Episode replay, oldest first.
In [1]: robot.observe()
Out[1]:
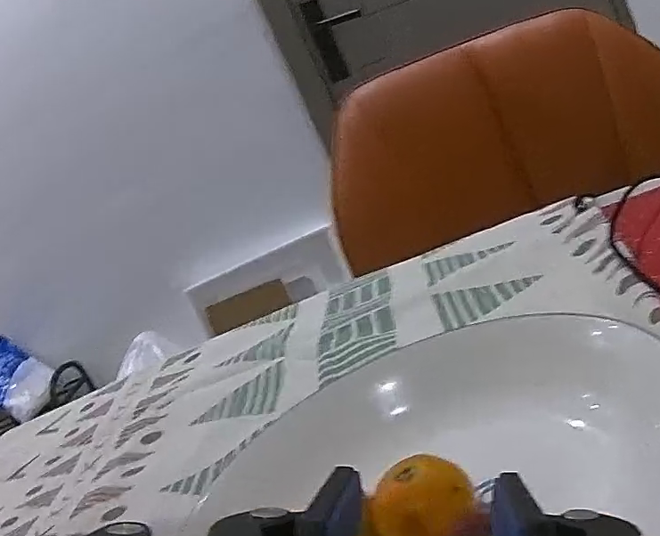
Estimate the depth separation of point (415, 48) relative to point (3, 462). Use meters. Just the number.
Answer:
1.053
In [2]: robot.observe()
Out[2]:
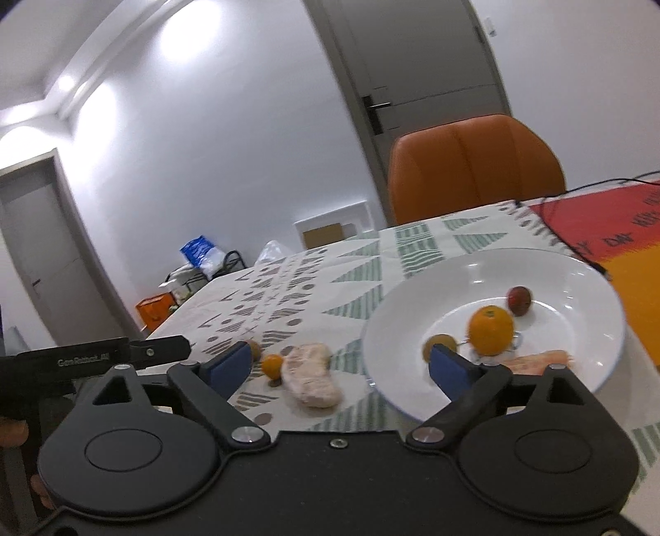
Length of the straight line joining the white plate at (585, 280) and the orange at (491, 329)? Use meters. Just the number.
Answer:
0.101
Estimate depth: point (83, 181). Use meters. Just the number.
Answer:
1.961
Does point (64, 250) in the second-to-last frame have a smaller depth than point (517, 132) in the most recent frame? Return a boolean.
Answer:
False
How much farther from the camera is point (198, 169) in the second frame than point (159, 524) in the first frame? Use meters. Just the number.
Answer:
1.478
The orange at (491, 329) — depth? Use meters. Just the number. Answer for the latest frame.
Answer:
0.197
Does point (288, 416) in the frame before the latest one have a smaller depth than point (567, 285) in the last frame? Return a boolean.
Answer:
False
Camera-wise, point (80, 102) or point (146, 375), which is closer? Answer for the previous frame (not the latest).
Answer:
point (146, 375)
